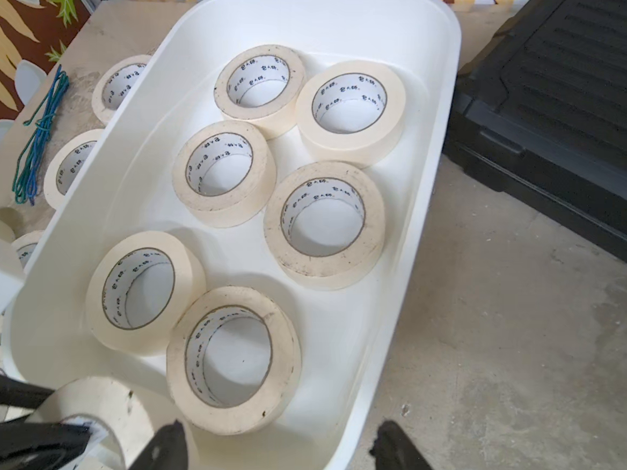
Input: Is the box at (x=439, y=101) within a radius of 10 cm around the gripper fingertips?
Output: no
